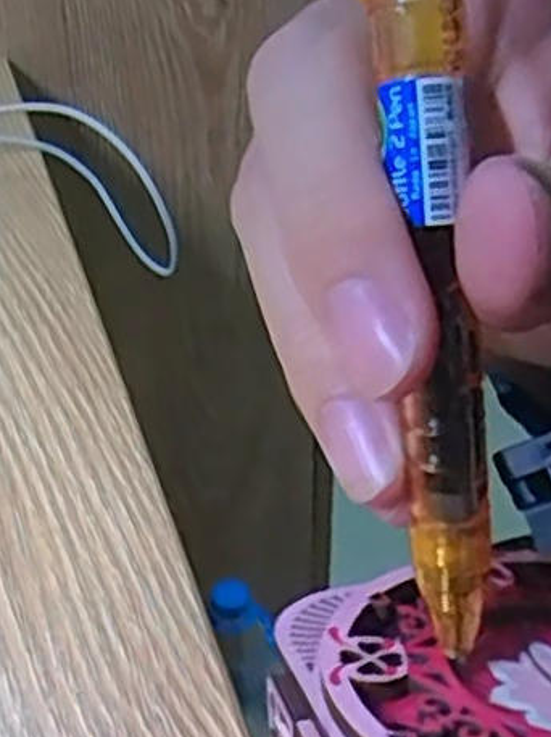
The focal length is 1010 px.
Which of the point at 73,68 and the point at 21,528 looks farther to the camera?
the point at 73,68

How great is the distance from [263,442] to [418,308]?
2.509ft

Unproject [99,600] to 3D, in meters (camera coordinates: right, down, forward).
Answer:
(-0.040, 0.052, 0.231)

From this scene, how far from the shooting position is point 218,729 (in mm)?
202

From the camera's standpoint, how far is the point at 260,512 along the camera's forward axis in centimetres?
90.0

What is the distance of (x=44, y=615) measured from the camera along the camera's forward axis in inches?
8.93

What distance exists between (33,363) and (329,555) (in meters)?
0.631

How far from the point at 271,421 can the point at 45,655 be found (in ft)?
2.174

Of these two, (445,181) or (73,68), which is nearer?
(445,181)

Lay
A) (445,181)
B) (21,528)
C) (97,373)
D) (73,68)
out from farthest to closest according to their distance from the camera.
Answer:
(73,68), (97,373), (21,528), (445,181)

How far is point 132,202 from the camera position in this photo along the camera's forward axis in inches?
28.08

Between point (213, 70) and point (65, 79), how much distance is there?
4.25 inches

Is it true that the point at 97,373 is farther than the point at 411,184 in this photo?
Yes

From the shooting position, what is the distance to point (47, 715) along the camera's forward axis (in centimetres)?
20.5

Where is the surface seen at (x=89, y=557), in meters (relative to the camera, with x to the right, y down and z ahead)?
(-0.044, 0.044, 0.242)

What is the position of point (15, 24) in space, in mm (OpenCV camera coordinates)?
(-177, -234, 657)

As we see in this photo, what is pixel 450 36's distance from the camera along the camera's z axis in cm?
12.9

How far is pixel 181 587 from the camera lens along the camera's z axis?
0.234 m

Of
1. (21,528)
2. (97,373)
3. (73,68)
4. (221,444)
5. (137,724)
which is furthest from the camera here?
(221,444)

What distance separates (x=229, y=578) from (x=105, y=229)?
1.098 feet

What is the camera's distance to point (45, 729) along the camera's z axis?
0.202m

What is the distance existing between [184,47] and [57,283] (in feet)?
1.258

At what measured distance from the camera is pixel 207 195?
2.509 ft
